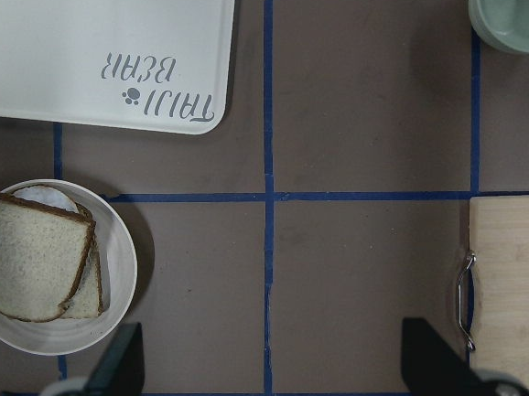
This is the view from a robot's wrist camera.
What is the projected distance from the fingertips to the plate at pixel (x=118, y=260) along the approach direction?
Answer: Roughly 12.7 inches ahead of the tips.
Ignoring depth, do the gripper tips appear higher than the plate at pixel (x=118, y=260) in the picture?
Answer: No.
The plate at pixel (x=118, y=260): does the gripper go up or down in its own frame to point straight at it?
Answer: Move down.
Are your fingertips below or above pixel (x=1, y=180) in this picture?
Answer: The fingertips appear below pixel (x=1, y=180) in the picture.
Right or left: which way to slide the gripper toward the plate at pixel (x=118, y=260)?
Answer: That's left.
